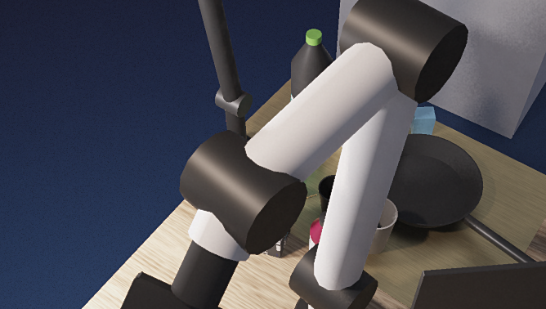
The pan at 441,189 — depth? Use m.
roughly 1.41 metres
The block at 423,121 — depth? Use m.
roughly 1.48 metres
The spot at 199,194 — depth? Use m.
roughly 0.75 metres
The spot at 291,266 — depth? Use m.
roughly 1.31 metres
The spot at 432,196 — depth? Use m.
roughly 1.40 metres
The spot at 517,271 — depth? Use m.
roughly 0.84 metres
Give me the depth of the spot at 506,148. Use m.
roughly 2.58 metres
